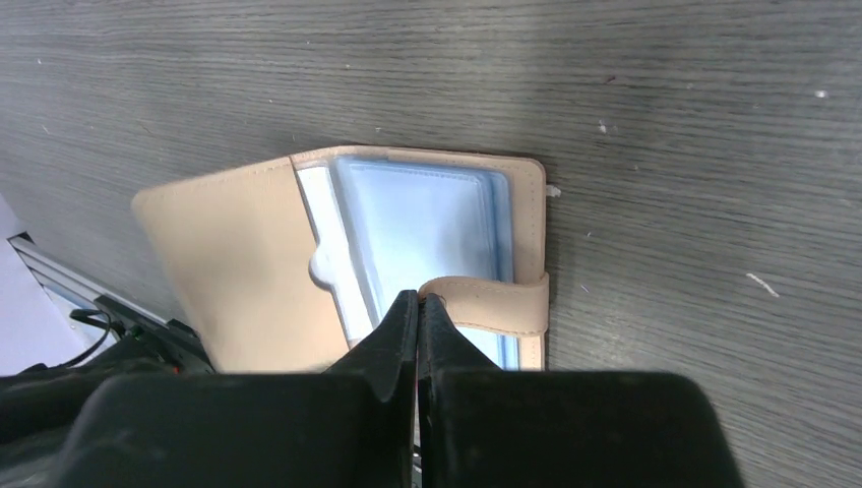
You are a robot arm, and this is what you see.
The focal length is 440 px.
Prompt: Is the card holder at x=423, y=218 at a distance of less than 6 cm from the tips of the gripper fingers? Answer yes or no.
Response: Yes

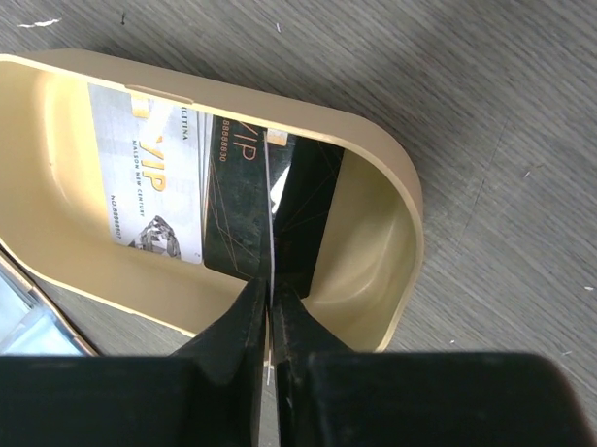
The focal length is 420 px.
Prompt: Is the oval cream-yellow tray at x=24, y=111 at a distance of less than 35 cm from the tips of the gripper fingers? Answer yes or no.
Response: Yes

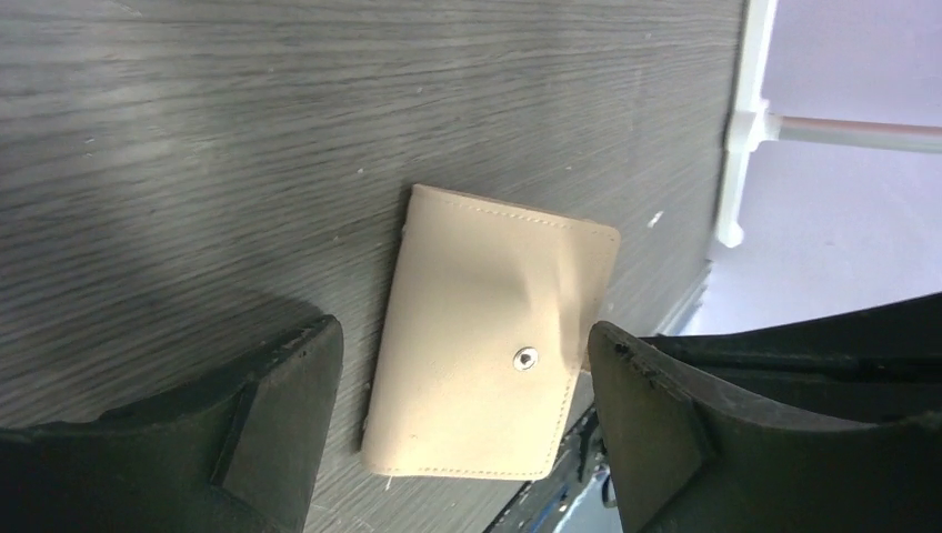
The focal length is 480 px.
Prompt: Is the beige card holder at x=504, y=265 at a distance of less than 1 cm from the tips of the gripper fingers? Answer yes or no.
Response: No

